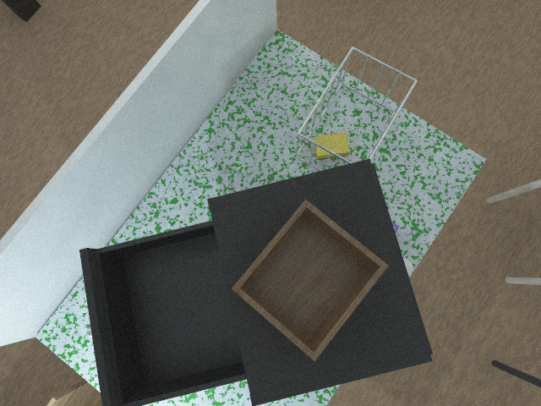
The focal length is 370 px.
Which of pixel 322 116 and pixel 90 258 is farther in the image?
pixel 322 116

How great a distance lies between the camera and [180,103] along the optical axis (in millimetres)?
968

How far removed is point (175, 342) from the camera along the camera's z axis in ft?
2.083

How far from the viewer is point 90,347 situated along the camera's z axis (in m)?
1.030

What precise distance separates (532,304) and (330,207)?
65.64 inches

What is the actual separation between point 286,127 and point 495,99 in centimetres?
136.4

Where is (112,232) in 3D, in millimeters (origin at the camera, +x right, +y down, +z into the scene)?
(-461, 85, 1079)

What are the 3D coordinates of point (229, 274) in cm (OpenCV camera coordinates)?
(-5.9, 10.2, 52.9)

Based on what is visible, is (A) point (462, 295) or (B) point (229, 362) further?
(A) point (462, 295)

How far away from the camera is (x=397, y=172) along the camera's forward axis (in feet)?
3.560

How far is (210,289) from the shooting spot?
0.649 meters

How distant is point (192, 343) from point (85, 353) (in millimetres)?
575

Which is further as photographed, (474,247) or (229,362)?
(474,247)

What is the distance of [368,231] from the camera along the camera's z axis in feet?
1.747

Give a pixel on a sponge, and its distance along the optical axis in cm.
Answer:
(333, 144), 107.0 cm

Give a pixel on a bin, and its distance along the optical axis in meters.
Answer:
(310, 279), 0.521 meters

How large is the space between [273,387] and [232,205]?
257mm

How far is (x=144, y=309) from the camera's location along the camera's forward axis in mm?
647

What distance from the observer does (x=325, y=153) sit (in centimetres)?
106.6
